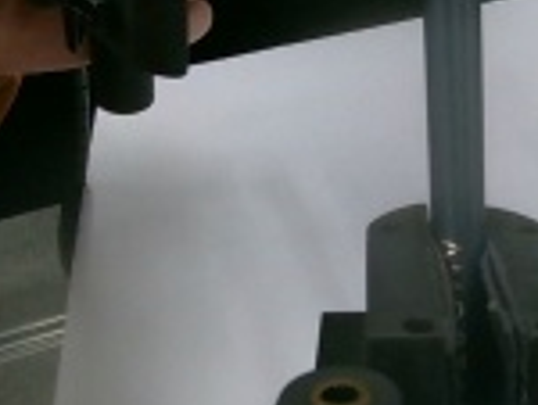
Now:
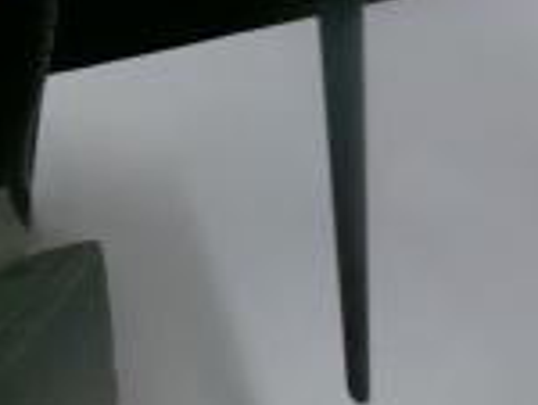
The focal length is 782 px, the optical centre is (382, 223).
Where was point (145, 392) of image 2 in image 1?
[187, 359]
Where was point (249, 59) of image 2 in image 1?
[294, 68]
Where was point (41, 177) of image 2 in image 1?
[98, 172]
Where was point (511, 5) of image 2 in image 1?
out of view
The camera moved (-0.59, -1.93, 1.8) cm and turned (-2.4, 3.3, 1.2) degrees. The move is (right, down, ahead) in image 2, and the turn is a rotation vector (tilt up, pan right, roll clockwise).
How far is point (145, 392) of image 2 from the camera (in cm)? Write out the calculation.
Match in image 1: (187, 359)
Lens distortion: small
With the camera's turn undone = (187, 359) rotated by (2.4, -3.3, -1.2) degrees = (142, 332)
Disparity in y = 332 - 392 = -60 px
Pixels from centre = 332 - 223 = 109 px
Depth = (focal length * move down - pixels from centre * move ahead) / disparity = (782 * (-1.93) - 109 * 1.8) / (-60) = (-1509.26 - 196.2) / (-60) = -1705.46 / (-60) = 28.4 cm
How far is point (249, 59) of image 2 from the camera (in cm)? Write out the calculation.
Match in image 1: (294, 68)
Lens distortion: small
With the camera's turn undone = (294, 68) rotated by (2.4, -3.3, -1.2) degrees = (243, 35)
Disparity in y = 35 - 59 = -24 px
Pixels from centre = 35 - 223 = -188 px
Depth = (focal length * move down - pixels from centre * move ahead) / disparity = (782 * (-1.93) - (-188) * 1.8) / (-24) = (-1509.26 - (-338.4)) / (-24) = -1170.86 / (-24) = 48.8 cm
